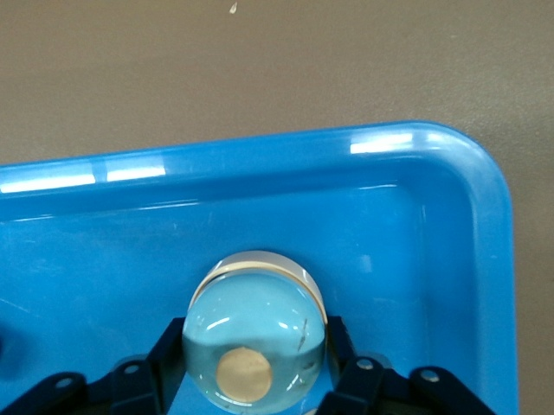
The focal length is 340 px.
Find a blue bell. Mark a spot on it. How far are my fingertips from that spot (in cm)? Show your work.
Where the fingertips would meet: pixel (256, 330), depth ≈ 16.4 cm
Blue bell: pixel (255, 337), depth ≈ 12.0 cm
Forward = object depth − fingertip depth = 12.0 − 16.4 = -4.4 cm
Right of the fingertips ≈ 0.3 cm
Down from the fingertips ≈ -1.4 cm
Total distance = √(forward² + right² + down²) = √((-4.4)² + 0.3² + (-1.4)²) = 4.6 cm
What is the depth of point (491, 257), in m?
0.124
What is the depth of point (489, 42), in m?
0.146
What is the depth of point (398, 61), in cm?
14.9
